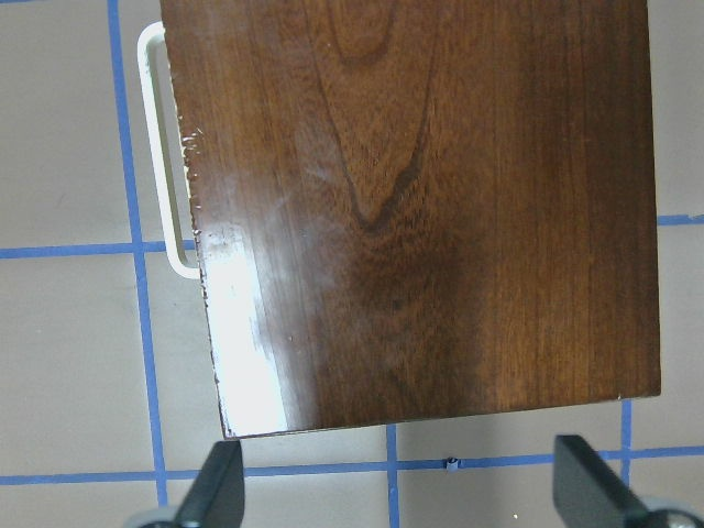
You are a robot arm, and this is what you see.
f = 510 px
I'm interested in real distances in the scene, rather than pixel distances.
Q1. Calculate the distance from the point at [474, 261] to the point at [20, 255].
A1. Roughly 457 mm in a straight line.

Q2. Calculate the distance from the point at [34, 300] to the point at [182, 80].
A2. Roughly 356 mm in a straight line.

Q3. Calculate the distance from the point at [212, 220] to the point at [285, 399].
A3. Roughly 113 mm in a straight line.

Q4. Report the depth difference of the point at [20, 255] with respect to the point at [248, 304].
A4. Around 214 mm deeper.

